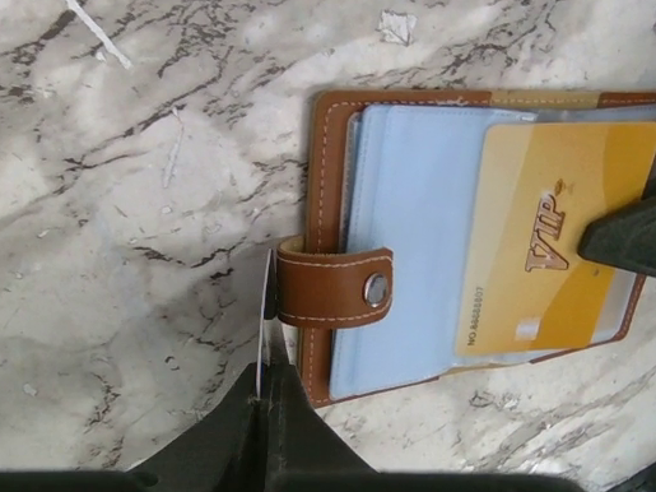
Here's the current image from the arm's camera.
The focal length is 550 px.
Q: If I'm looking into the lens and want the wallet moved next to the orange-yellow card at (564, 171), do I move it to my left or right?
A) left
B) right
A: A
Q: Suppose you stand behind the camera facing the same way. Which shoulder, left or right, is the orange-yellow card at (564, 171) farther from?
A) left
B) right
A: A
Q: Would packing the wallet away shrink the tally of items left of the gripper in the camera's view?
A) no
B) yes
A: A
